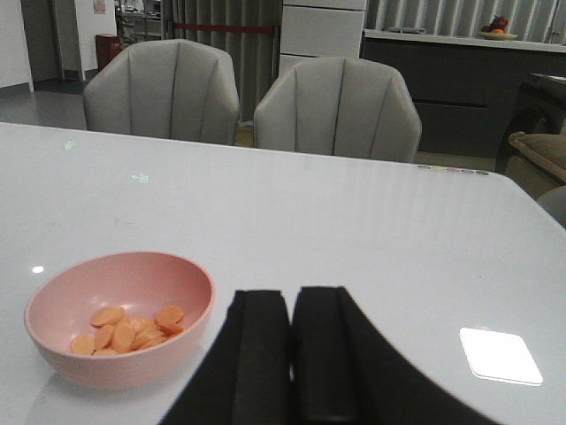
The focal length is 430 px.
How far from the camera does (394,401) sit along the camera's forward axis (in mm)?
70

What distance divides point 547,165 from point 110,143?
1.25 meters

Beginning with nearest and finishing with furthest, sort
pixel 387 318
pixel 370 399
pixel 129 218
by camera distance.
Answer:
pixel 370 399 < pixel 387 318 < pixel 129 218

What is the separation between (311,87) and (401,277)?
3.001 feet

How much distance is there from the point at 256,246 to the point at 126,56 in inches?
42.31

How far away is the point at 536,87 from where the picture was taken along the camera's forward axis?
6.188 feet

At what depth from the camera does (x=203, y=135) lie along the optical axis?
1.36m

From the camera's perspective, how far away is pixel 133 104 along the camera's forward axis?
1388 mm

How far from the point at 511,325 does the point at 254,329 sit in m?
0.41

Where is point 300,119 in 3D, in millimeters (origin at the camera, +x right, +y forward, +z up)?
(59, 1304, 249)

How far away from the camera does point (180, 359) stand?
0.32 meters

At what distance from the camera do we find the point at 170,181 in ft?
2.33

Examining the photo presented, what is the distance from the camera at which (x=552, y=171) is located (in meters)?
1.31

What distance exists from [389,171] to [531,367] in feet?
1.65

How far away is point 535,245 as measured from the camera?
1.928 feet

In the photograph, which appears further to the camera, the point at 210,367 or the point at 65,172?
the point at 65,172

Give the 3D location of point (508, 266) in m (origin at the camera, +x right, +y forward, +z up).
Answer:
(0.277, 0.533, -0.077)

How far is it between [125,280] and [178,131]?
1084 millimetres

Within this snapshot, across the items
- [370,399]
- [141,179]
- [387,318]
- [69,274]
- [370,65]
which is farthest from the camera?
[370,65]

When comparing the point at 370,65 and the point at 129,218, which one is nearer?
the point at 129,218

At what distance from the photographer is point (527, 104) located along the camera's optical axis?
6.251 ft

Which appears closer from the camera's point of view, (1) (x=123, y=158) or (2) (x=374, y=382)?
(2) (x=374, y=382)

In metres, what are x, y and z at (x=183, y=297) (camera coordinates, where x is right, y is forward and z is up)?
(-0.087, 0.391, -0.085)
